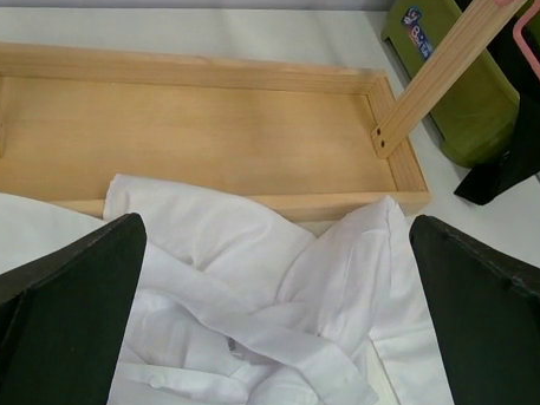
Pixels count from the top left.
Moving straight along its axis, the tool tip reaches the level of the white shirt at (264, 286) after 6.5 inches.
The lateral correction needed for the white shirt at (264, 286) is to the left.
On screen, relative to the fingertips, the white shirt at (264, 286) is lower.
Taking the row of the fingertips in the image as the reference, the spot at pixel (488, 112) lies above it.
